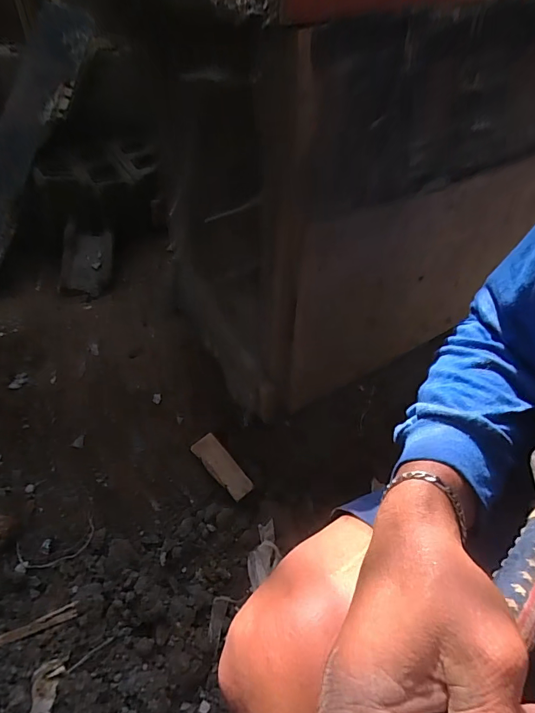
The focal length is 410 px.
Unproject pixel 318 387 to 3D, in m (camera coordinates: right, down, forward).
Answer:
(0.079, 0.052, 0.659)

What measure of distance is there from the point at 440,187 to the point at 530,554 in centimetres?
47.5

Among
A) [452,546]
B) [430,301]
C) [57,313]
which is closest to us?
[452,546]

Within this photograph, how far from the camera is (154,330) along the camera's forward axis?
0.79m

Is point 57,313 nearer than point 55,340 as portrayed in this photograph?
No

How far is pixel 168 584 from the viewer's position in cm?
58.6

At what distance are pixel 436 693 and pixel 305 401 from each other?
0.51 m

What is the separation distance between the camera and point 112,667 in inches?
19.93

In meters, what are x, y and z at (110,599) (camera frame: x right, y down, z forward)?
(-0.220, 0.339, 0.548)

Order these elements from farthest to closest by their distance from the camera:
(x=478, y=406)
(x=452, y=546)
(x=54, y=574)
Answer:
(x=54, y=574)
(x=478, y=406)
(x=452, y=546)

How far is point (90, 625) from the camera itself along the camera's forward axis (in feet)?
1.70

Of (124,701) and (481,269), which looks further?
(481,269)

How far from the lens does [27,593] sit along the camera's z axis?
55.2cm

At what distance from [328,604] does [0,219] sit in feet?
3.76

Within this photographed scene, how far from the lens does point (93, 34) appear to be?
113.2 cm

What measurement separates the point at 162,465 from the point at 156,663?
27.0 centimetres

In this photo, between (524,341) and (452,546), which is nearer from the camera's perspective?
(452,546)

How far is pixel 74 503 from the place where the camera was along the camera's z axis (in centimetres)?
61.9

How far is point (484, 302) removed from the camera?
0.33 m

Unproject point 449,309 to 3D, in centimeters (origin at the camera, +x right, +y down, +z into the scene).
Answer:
(32.3, -8.0, 75.8)

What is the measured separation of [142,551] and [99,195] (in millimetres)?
903

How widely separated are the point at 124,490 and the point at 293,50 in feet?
1.97

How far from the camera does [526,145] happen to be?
64.1 centimetres
